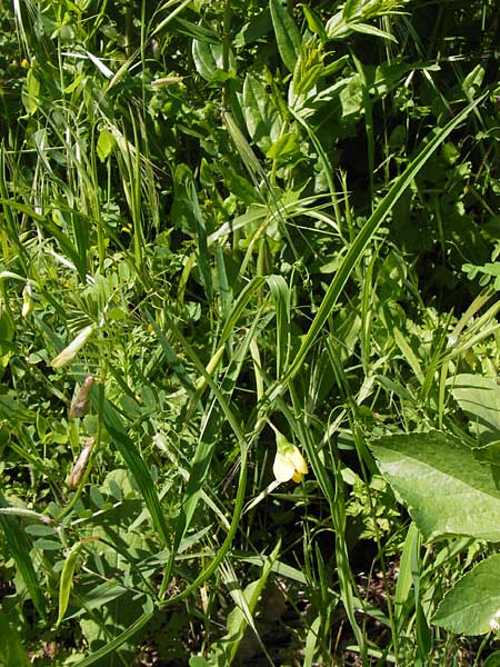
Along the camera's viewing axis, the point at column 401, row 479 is 0.64 m out.
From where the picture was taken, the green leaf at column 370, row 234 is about 0.58 m away.
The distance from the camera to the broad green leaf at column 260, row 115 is 0.75 m.
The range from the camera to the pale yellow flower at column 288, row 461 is 0.60 m.
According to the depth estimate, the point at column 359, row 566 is 0.75 m from the camera.
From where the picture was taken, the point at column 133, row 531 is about 0.67 m away.
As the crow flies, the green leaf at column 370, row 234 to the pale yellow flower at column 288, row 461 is 0.11 m.
